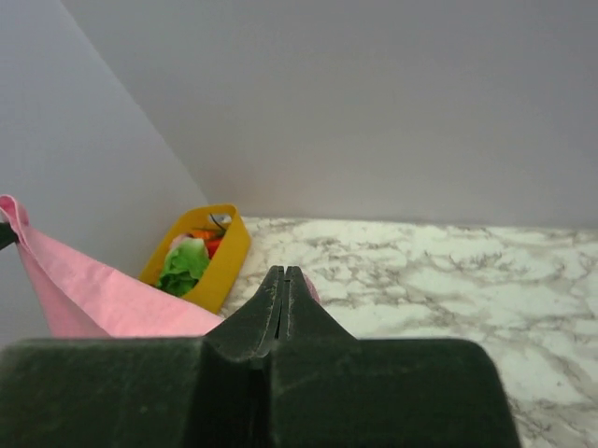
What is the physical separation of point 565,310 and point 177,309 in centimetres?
61.4

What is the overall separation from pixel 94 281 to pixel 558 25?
0.65 m

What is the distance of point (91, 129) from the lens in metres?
0.85

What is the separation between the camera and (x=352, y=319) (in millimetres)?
738

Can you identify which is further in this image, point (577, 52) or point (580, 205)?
point (580, 205)

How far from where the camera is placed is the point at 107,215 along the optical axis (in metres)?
0.89

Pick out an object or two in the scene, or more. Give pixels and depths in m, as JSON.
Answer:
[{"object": "yellow tub", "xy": [220, 258], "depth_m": 0.871}]

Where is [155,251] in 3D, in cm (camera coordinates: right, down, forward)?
(-38.3, 6.7, 96.0)

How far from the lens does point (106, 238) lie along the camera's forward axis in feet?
2.91

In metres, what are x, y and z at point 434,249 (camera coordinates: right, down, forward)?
(0.285, 0.051, 0.788)

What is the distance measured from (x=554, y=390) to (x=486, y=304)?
16.6 cm

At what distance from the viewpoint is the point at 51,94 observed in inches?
30.64

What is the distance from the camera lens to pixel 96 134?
862 millimetres

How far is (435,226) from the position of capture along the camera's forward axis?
0.83 m

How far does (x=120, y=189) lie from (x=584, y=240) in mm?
1017

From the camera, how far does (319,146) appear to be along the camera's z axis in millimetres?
809

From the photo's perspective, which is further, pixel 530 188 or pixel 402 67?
pixel 530 188
